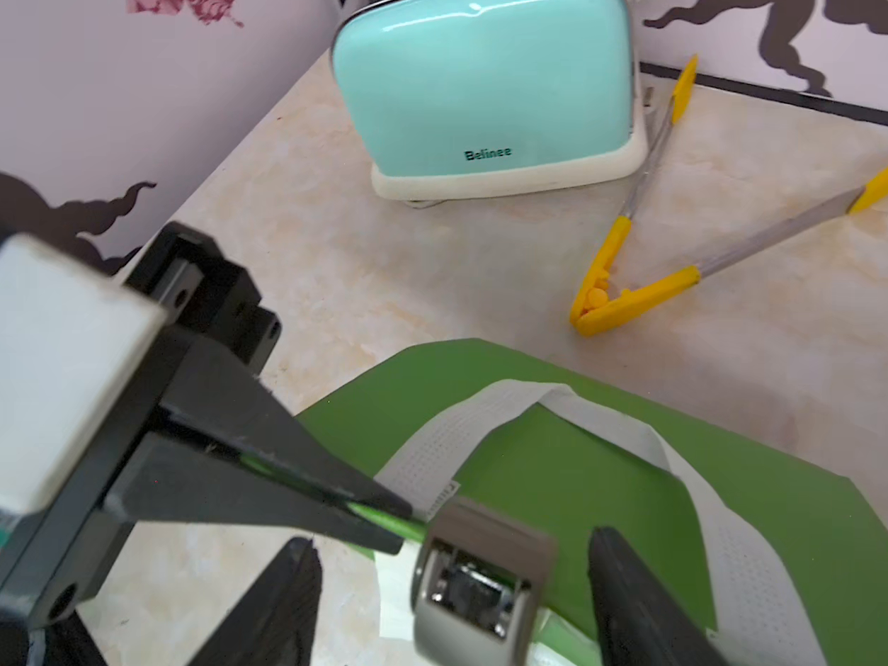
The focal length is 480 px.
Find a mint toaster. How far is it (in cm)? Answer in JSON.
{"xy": [481, 44], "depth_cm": 36.5}
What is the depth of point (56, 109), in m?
0.525
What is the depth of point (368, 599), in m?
0.351
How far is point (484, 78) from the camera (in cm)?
38.6
